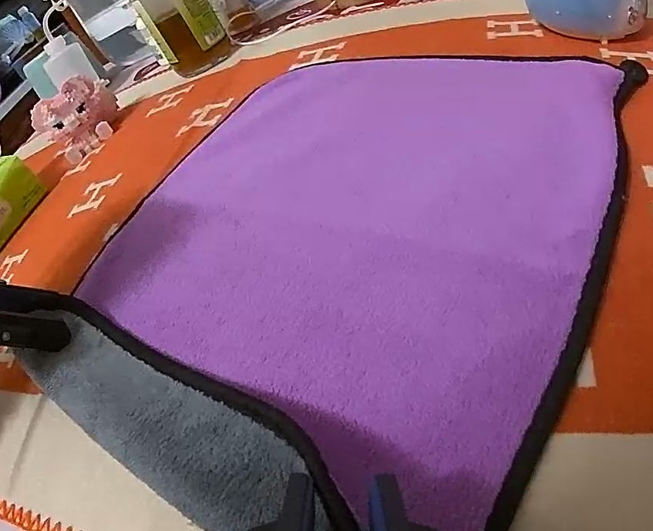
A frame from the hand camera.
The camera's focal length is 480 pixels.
- Of the spot at pixel (38, 262) and the spot at pixel (317, 410), which one is farther from the camera?
- the spot at pixel (38, 262)
- Need the closer of the spot at pixel (301, 461) and the spot at pixel (252, 201) to the camera.
- the spot at pixel (301, 461)
- How far do you reckon the spot at pixel (140, 204) is from the spot at pixel (100, 99) (centimeters)?
- approximately 24.3 cm
- What's the range from the camera to the spot at pixel (140, 204) (centimeters)?
- approximately 32.6 cm
- Can you tell if the spot at pixel (100, 99) is closer to the camera than the spot at pixel (347, 440)?
- no
- Could you tell me how far apart the spot at pixel (301, 461) and the spot at pixel (317, 410) really are (centimeters)?
- approximately 2.5 cm
- How far apart, point to point, are the spot at pixel (38, 262) and the spot at pixel (347, 440) (centimeters)?
- approximately 33.3 cm
